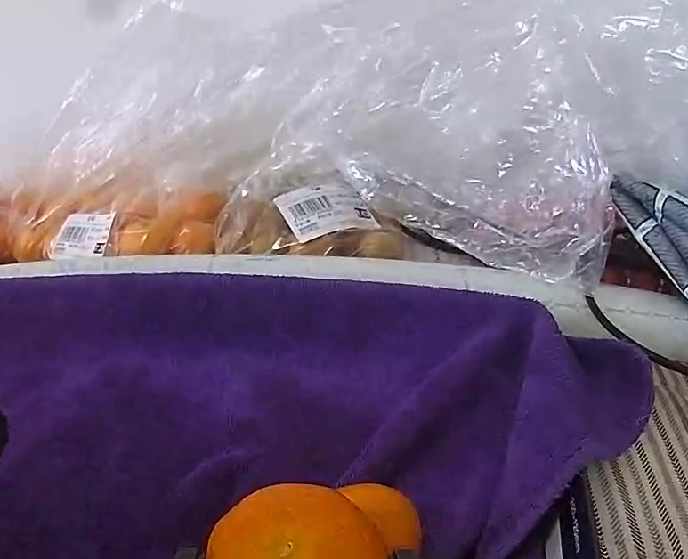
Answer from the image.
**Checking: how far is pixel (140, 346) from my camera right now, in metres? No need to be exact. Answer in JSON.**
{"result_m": 0.24}

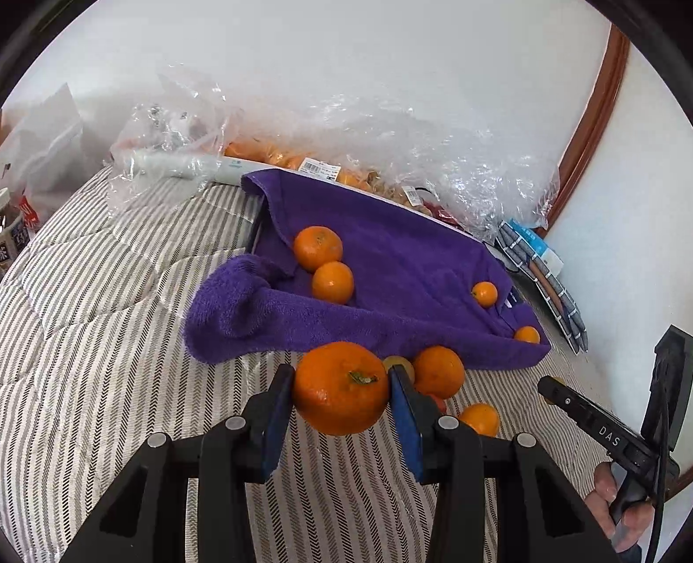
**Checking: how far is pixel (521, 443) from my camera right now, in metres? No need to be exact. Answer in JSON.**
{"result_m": 0.06}

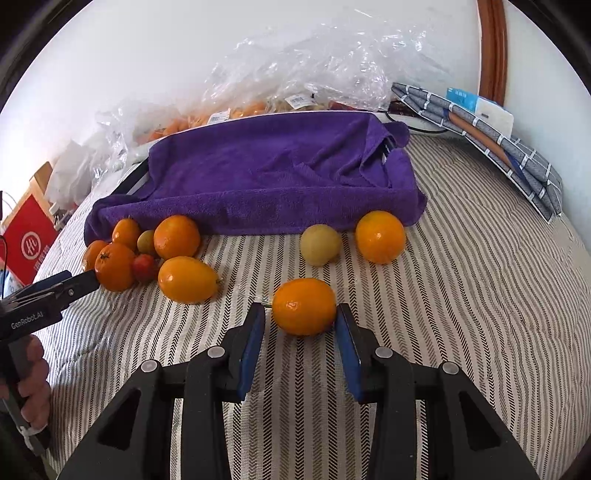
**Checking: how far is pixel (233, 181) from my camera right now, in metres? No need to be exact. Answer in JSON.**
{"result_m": 0.23}

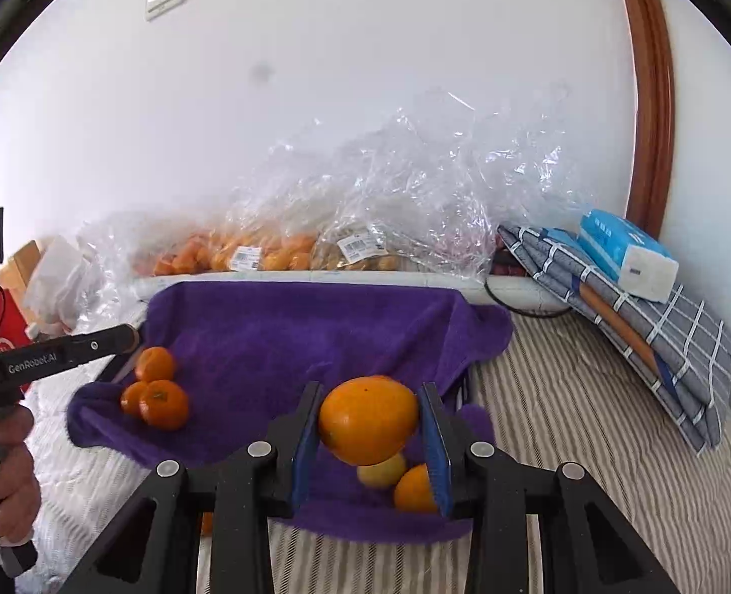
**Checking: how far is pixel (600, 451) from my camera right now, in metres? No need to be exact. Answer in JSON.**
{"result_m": 0.16}

